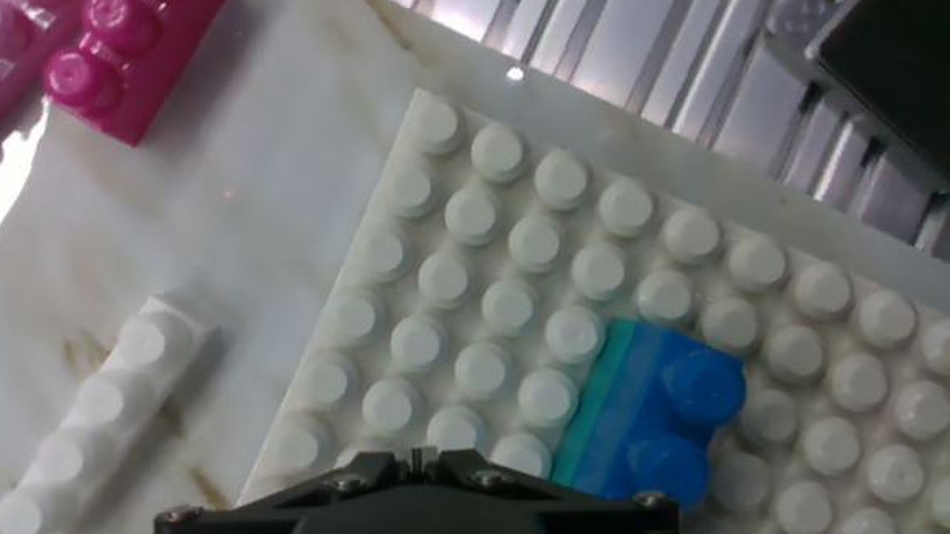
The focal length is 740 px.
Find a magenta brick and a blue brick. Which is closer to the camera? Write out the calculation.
Magenta brick: pixel (110, 76), depth ≈ 32.0 cm
Blue brick: pixel (639, 436), depth ≈ 26.9 cm
Compare the depths: 26.9 < 32.0
Closer: blue brick
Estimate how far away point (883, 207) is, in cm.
38.1
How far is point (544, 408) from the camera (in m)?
0.328
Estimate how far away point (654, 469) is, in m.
0.254
